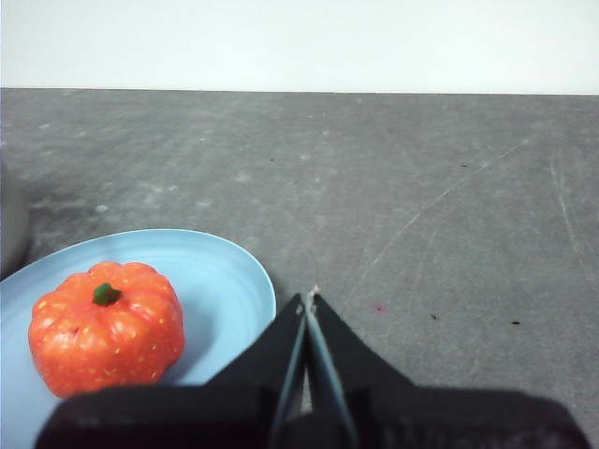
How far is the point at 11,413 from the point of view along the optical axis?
0.232 metres

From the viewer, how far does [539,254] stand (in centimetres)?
34.1

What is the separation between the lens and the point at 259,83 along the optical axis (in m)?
0.758

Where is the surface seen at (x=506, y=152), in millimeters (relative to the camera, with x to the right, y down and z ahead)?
(238, -84, 505)

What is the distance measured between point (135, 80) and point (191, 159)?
372 mm

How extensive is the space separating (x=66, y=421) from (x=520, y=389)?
252 mm

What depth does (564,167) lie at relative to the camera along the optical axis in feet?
1.532

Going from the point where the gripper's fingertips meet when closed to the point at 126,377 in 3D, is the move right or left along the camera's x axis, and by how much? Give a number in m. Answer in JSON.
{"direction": "left", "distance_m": 0.092}

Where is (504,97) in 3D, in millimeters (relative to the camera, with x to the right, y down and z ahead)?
(318, -203, 683)

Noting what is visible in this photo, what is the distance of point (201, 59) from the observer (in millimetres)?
749

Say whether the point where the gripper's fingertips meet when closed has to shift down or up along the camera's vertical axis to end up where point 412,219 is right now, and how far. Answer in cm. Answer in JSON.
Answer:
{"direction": "up", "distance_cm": 3.0}

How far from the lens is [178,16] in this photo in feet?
2.346

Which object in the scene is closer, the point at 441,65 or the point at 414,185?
the point at 414,185

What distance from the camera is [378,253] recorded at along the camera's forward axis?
0.349 m

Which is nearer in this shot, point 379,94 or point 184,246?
point 184,246

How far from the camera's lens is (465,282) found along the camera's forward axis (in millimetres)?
316

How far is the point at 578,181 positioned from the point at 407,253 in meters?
0.231

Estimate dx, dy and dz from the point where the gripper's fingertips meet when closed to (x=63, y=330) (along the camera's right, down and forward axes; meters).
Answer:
(-0.122, 0.028, 0.078)

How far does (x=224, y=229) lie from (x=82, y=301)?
170 millimetres

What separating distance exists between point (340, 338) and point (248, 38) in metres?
0.716

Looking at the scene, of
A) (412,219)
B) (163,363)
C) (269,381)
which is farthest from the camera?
(412,219)

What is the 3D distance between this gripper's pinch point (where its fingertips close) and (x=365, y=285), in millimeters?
190

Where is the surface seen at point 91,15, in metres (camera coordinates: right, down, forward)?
(-0.374, -0.361, 0.733)

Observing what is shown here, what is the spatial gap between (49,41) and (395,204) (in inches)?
28.71

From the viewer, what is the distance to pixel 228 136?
1.903 feet

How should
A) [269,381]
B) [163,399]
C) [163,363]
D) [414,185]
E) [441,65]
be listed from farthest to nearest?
[441,65] → [414,185] → [163,363] → [269,381] → [163,399]
